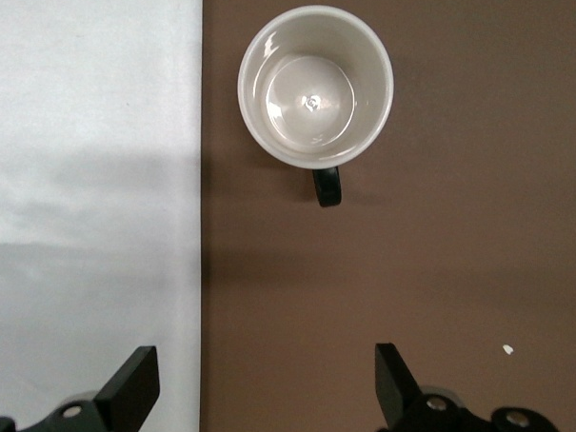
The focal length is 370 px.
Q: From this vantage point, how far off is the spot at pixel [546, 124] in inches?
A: Roughly 11.8 inches.
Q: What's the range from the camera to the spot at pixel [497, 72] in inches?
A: Roughly 11.6 inches.
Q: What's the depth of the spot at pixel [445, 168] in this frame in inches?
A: Roughly 12.3 inches.
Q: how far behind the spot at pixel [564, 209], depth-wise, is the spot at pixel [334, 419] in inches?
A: Roughly 2.0 inches.
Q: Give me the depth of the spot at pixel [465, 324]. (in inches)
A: Roughly 13.3 inches.
